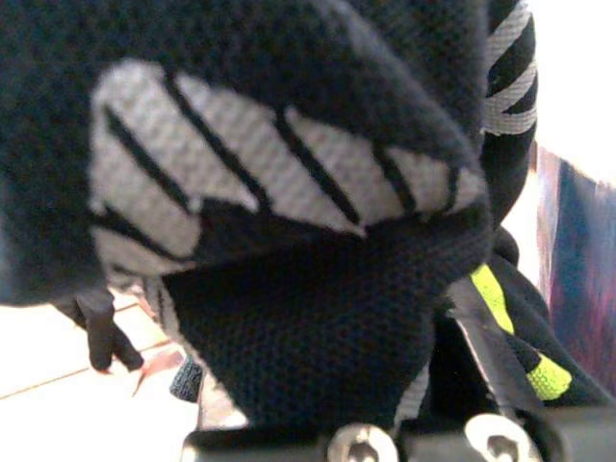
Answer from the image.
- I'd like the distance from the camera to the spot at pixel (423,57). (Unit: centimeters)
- Around 5.9 centimeters
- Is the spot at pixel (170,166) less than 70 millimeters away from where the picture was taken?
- Yep
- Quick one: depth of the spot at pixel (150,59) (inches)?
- Around 2.0 inches
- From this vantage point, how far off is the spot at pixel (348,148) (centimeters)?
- Around 5.8 centimeters
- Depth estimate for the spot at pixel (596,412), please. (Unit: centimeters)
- Around 6.5 centimeters
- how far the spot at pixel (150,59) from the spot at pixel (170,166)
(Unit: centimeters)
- Around 1.4 centimeters
